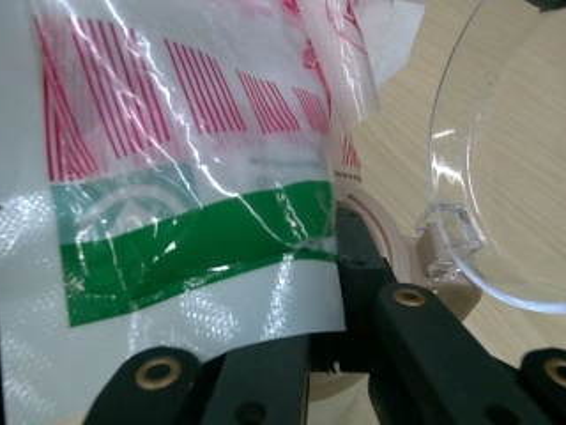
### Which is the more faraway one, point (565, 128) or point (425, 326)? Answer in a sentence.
Of point (565, 128) and point (425, 326), the more remote from the camera is point (565, 128).

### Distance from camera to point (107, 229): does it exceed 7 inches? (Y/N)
N

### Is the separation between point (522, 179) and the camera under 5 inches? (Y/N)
N

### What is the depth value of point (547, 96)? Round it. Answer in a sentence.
The camera sees point (547, 96) at a depth of 13 inches.

